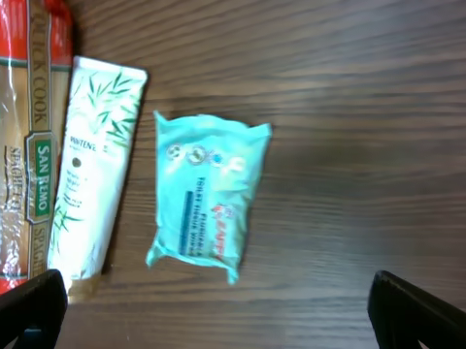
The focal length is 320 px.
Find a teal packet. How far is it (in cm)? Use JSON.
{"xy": [204, 199], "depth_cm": 24.4}
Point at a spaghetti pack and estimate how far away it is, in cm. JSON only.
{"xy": [19, 145], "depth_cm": 24.5}
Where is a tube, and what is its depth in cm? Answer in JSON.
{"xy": [92, 165], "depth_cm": 25.9}
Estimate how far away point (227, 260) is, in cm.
25.5
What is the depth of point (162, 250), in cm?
26.2
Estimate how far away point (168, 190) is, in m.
0.249
